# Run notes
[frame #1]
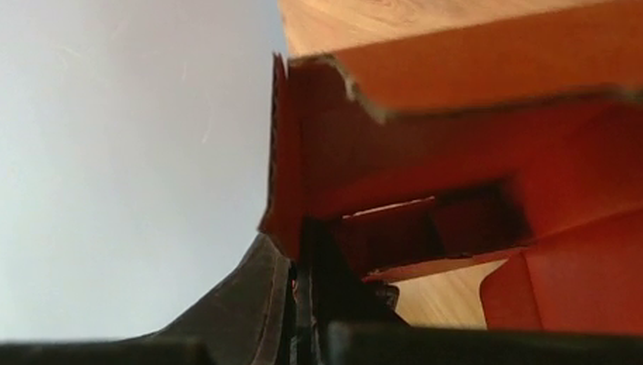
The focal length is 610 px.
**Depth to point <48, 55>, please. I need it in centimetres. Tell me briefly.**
About 65.4cm from the camera.

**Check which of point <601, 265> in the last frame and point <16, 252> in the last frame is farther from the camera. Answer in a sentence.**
The farther one is point <16, 252> in the last frame.

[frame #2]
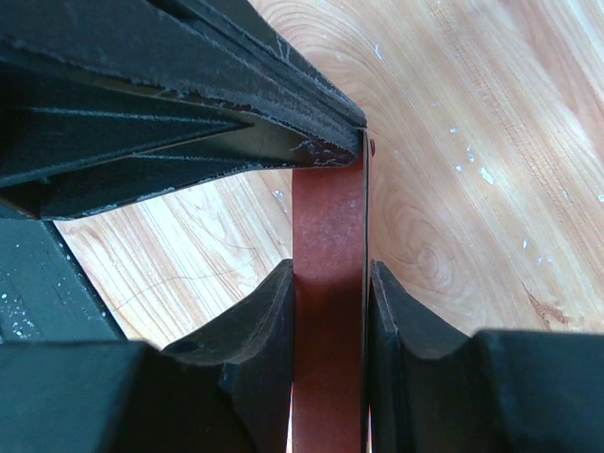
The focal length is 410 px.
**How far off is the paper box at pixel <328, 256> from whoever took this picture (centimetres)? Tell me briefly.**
Roughly 12.3cm.

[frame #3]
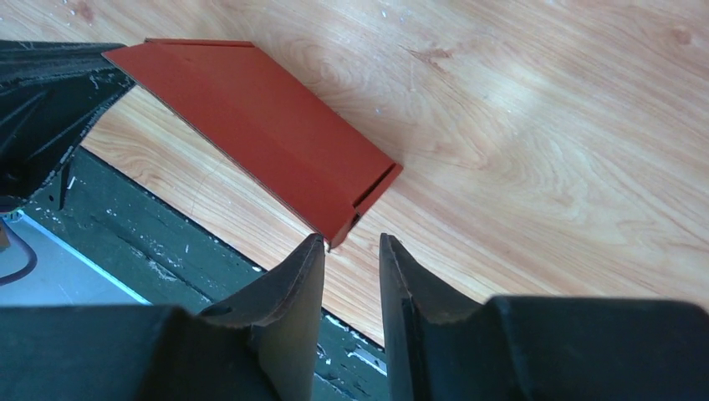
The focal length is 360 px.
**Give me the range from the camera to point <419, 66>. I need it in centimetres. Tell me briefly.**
Looks like 20.4cm.

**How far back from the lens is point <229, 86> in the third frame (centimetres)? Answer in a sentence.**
I'd estimate 17.4cm.

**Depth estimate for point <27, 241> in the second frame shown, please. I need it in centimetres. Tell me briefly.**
About 23.9cm.

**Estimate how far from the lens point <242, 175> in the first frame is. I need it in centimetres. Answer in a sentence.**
Its depth is about 75.8cm.

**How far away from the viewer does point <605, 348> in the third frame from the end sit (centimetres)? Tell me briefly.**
Looks like 3.5cm.

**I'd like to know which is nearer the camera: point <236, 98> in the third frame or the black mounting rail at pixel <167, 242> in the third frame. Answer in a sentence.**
Point <236, 98> in the third frame is nearer the lens.

